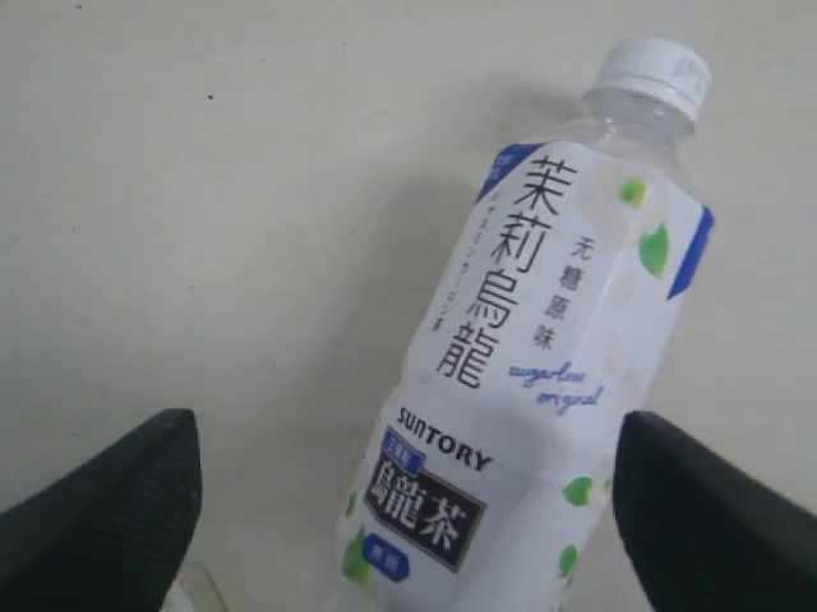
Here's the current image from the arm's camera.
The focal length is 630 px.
How far are the fingers' ends from the bottle at (480, 494)? Roughly is fine. 3 cm.
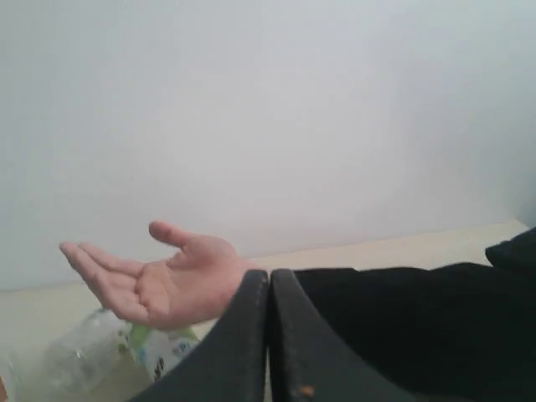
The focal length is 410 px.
How far are the fingers' ends from the black sleeve? Roughly is fine. 19 cm.
